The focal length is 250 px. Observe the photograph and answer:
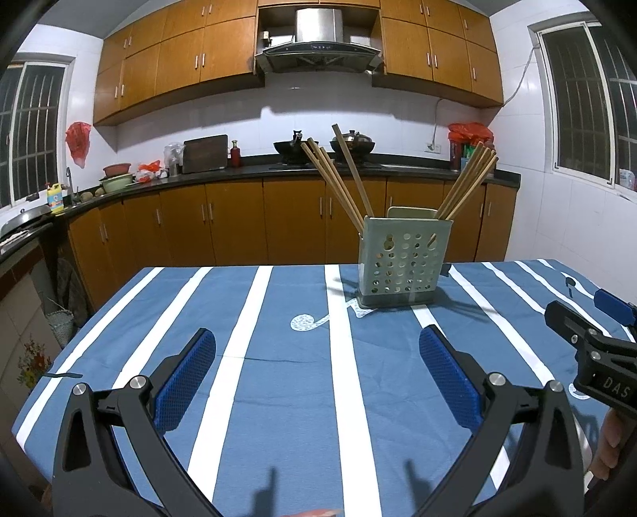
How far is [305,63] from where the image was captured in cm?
139.5

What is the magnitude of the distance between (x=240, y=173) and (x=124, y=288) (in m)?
1.16

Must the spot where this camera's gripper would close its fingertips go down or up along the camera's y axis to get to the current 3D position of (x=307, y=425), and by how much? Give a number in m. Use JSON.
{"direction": "down", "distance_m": 0.121}

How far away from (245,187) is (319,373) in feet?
4.46

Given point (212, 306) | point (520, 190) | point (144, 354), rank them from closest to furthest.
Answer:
point (144, 354), point (212, 306), point (520, 190)

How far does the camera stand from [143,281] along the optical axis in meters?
0.43

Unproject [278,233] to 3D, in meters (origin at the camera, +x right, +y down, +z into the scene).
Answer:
(-0.245, -0.160, 1.539)

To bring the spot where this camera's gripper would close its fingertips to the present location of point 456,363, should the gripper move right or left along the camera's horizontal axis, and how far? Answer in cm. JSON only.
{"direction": "right", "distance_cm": 5.2}

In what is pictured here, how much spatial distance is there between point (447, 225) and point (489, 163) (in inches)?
4.39

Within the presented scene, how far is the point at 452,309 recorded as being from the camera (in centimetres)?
35.2

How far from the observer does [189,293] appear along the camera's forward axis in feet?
1.29

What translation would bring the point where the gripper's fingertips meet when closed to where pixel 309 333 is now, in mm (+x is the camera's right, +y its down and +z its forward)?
(-10, 65, 187)

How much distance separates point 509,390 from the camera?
5.4 centimetres

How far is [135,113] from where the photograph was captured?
1471 millimetres

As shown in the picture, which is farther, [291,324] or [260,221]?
[260,221]

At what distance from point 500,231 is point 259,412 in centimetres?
206.6

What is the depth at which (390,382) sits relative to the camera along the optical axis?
9.25 inches

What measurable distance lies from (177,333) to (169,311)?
0.202 ft

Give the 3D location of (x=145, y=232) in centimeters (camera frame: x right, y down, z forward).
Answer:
(-127.8, -19.6, 149.4)

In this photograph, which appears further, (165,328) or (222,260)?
(222,260)

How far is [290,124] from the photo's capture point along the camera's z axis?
1761 mm

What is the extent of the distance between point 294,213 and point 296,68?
120.6cm

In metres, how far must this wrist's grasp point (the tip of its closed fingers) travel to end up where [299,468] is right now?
0.14

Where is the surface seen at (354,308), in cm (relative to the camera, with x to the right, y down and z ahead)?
(5.6, 7.6, 36.9)

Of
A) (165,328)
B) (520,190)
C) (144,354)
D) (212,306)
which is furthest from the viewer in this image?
(520,190)

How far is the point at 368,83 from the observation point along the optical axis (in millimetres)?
1625

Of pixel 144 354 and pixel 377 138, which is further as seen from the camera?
pixel 377 138
